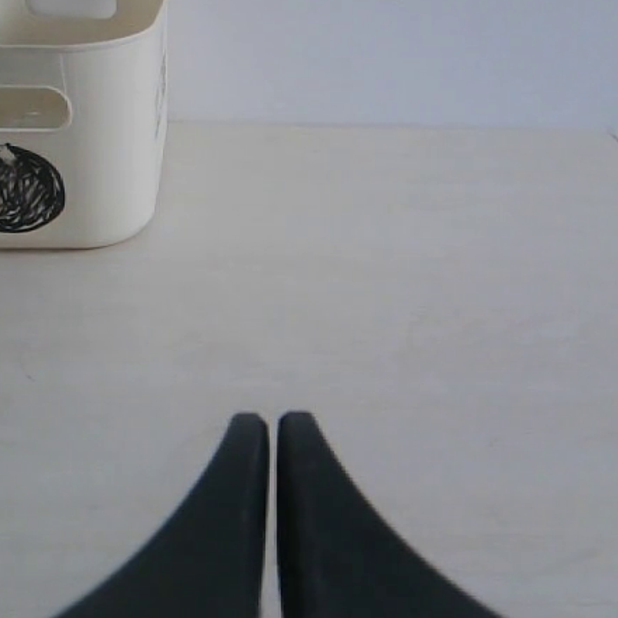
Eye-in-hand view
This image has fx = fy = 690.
### gripper has to go left to reach the circle bin @ x=18, y=76? True or false?
True

### vertical gripper-frame offset to the circle bin @ x=18, y=76? In centimetres, please. Number only. Use signs: + is down.
-4.0

### What distance along the pointing axis separates the jaws from the circle bin @ x=18, y=76? In centimetres, please. Number only.
30.7

